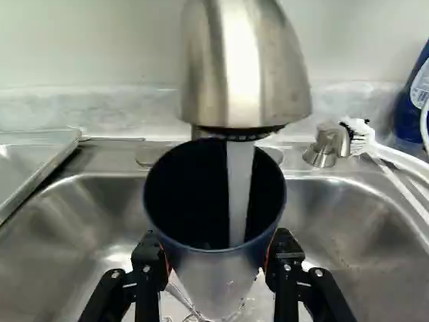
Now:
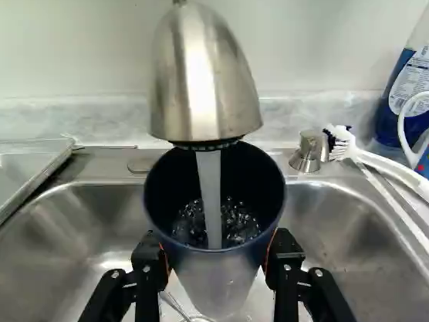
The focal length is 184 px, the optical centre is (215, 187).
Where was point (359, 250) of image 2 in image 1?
[375, 249]
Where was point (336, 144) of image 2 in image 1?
[355, 138]
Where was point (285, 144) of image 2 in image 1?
[298, 137]
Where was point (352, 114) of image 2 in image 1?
[370, 107]
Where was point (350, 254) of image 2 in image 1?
[365, 253]
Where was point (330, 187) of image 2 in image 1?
[347, 183]
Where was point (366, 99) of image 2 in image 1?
[385, 91]
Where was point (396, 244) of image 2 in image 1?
[417, 244]
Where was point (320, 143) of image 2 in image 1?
[341, 136]
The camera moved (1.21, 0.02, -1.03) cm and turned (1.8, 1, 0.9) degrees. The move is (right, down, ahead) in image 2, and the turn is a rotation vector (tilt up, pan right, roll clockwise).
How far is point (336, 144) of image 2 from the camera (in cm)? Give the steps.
Same point in image 1: (355, 138)
Lens distortion: small
With the camera's turn undone = (355, 138) rotated by (-1.8, -1, -0.9) degrees = (348, 143)
Parallax in x = 348 − 336 = 12 px
Pixels from centre = 348 − 215 = 133 px
Depth = (focal length × move right − pixels from centre × move ahead) ÷ parallax = (184 × 1.21 − 133 × (-1.03)) ÷ 12 = (222.64 − (-136.99)) ÷ 12 = 359.63 ÷ 12 = 30.0 cm
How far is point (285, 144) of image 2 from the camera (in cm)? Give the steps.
Same point in image 1: (298, 137)
Lens distortion: small
With the camera's turn undone = (298, 137) rotated by (-1.8, -1, -0.9) degrees = (293, 142)
Parallax in x = 293 − 285 = 8 px, too small to triangulate
Estimated depth ≈ 38.6 cm
